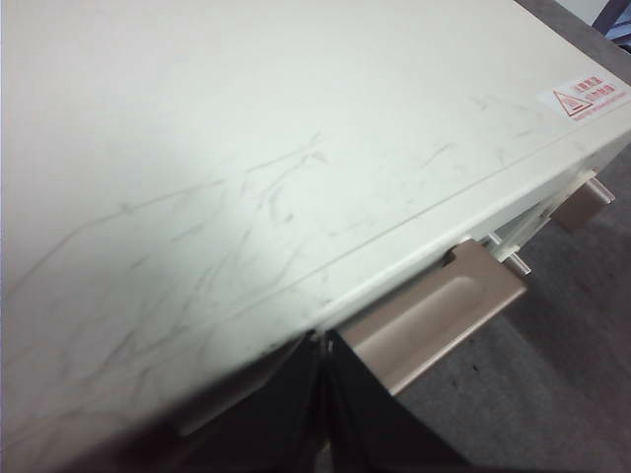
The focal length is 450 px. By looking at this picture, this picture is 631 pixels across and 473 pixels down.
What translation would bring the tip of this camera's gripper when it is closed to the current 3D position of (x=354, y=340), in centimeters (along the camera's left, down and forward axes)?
(-0.9, 0.2, 1.4)

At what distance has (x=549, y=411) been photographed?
0.346 meters

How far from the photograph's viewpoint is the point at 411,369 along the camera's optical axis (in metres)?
0.135

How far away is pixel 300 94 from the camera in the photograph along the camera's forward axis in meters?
0.178

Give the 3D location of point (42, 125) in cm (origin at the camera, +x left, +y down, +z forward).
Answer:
(9.1, -3.6, 14.6)

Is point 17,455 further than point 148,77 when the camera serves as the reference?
No

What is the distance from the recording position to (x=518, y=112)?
19.9cm

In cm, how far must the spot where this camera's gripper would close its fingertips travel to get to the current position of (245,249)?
3.7

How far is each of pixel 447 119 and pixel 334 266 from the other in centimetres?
9.1

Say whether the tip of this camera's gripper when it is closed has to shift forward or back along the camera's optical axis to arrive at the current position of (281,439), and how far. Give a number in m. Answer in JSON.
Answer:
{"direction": "back", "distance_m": 0.051}

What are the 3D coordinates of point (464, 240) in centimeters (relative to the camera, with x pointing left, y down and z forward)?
(-5.3, 0.1, 16.8)

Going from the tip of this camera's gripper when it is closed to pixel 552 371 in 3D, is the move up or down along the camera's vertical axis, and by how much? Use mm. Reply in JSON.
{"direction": "down", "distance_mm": 81}

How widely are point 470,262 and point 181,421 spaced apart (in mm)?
109

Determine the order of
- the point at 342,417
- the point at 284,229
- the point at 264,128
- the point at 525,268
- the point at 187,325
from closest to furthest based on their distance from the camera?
the point at 342,417
the point at 187,325
the point at 284,229
the point at 264,128
the point at 525,268

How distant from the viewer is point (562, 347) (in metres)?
0.384

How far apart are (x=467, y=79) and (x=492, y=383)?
24.4 cm

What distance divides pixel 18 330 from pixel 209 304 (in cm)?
4.5

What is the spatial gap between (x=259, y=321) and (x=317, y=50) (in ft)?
0.429

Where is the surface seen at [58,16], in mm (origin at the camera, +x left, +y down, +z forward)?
(106, -89, 179)

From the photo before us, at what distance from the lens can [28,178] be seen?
0.134 m

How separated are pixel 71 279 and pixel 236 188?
2.11 inches

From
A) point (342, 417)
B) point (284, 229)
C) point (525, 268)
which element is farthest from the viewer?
point (525, 268)

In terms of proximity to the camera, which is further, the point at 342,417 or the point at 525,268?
the point at 525,268

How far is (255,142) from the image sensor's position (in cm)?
15.9

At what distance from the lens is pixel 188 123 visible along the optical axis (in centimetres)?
15.8

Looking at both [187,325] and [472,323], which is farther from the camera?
[472,323]

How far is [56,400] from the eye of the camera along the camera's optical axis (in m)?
0.102
